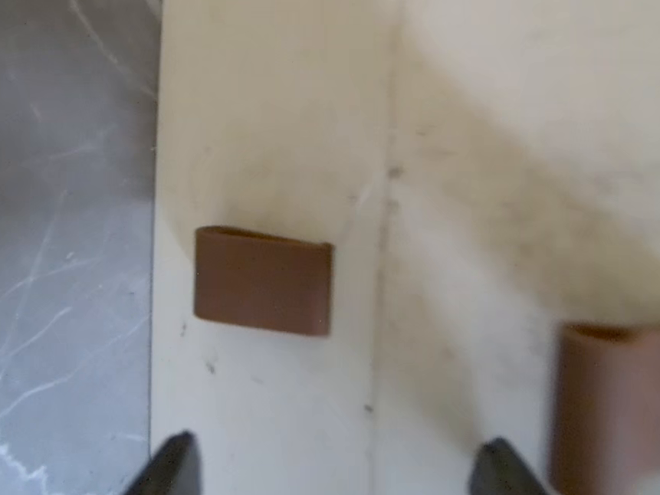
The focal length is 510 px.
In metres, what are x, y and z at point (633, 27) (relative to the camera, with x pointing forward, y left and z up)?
(0.079, -0.049, 0.034)

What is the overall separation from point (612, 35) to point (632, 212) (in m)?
0.027

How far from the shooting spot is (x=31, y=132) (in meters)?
0.118

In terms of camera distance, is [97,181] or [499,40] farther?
[97,181]

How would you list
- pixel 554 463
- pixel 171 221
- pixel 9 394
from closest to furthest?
pixel 554 463 < pixel 9 394 < pixel 171 221

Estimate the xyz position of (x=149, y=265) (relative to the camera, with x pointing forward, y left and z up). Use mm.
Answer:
(153, 54, -4)

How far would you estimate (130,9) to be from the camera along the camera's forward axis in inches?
5.23

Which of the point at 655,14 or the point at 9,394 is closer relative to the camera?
the point at 655,14

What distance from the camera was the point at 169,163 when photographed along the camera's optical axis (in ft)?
0.478

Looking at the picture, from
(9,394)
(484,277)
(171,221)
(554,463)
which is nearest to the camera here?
(554,463)

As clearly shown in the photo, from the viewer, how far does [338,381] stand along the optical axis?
12.2 centimetres

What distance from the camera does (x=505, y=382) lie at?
10.0 centimetres

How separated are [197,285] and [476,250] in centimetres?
6.9

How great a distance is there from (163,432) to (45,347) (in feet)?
0.146

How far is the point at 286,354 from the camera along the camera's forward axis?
13.0 cm

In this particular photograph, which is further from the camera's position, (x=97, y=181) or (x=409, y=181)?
(x=97, y=181)

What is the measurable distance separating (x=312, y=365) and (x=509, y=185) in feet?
0.199

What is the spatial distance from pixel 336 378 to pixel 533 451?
1.68 inches

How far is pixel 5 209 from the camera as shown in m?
0.117

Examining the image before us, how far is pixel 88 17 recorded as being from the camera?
0.124 meters

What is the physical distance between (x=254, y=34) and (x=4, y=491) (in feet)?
0.391

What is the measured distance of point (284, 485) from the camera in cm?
13.5

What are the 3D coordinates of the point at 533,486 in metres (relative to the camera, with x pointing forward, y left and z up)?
(0.086, -0.032, -0.034)
